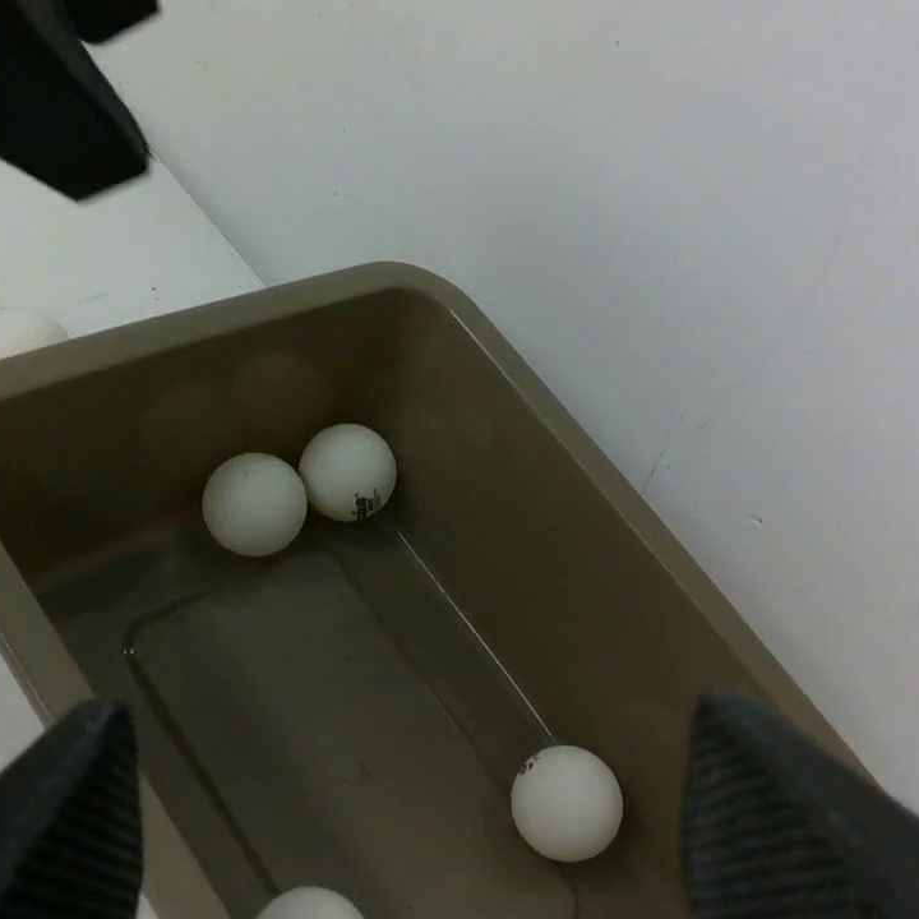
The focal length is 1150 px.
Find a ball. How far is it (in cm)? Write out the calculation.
Location: (566, 789)
Edges: (519, 772), (614, 835)
Span in the image = sqrt((614 - 519)^2 + (835 - 772)^2) = 114 px
True span ≈ 3.9 cm
Depth = focal length * true span / span in the image = 1150 * 3.9 / 114 = 39.3 cm
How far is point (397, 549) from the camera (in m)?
0.495
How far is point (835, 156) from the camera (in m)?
0.359
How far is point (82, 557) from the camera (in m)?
0.431
